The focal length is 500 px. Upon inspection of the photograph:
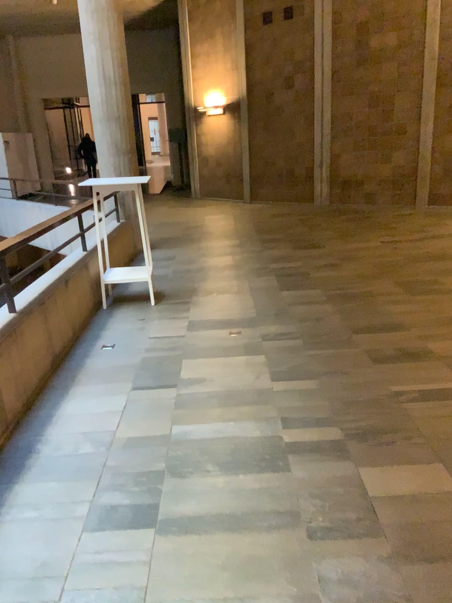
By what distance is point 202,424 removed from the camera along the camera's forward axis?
2797 millimetres

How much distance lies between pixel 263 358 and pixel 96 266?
2007 mm

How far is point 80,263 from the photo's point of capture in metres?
4.33

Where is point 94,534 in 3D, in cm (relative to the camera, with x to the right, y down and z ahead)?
(-53, 97, 204)

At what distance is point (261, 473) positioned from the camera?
7.73 feet

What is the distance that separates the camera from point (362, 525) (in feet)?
6.59

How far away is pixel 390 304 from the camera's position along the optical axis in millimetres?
4492

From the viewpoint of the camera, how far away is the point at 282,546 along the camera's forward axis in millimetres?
1926

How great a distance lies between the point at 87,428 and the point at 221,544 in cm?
115

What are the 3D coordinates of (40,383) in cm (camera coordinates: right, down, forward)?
(-121, 58, 329)

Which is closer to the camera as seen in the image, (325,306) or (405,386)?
(405,386)

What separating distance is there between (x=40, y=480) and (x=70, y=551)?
0.51 m

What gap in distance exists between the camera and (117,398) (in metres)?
3.12

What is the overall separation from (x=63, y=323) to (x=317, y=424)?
2.14m

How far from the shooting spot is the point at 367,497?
2162mm

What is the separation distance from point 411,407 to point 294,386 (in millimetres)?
700

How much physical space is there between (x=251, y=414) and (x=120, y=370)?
111cm

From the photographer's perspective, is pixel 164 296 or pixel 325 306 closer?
pixel 325 306

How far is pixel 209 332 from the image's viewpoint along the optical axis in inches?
161

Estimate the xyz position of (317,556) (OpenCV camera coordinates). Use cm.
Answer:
(35, 97, 188)

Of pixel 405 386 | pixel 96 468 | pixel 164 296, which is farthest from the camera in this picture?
pixel 164 296

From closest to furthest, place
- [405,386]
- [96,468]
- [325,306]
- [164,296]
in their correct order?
[96,468] → [405,386] → [325,306] → [164,296]

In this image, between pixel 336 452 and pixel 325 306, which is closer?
pixel 336 452
